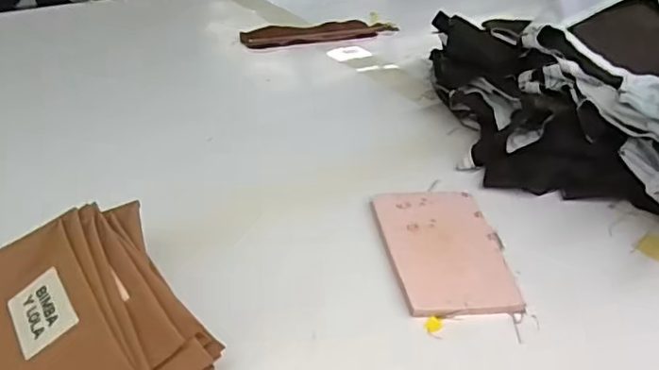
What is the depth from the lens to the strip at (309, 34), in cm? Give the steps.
Edges: (239, 39), (392, 24)
Actual span across the view ≈ 29.5 cm
Span in the image = sqrt((392 - 239)^2 + (39 - 24)^2) = 154 px
Focal length ≈ 580 px
Depth = focal length * actual span / span in the image = 580 * 29.5 / 154 = 111.1 cm
